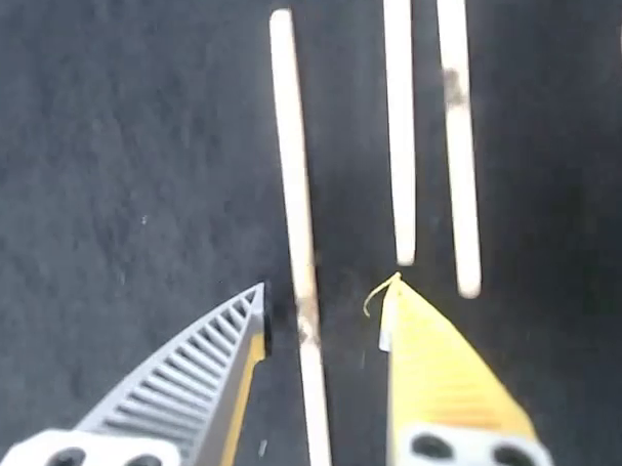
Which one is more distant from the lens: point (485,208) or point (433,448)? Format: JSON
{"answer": "point (485,208)"}
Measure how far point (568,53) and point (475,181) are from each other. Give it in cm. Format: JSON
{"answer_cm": 3.6}
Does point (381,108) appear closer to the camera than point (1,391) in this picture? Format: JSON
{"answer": true}
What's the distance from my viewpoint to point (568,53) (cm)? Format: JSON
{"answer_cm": 11.4}
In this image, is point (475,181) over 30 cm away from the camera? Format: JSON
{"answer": false}
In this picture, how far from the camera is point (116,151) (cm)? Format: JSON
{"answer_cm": 12.9}
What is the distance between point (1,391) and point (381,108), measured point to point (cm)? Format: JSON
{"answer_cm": 15.3}
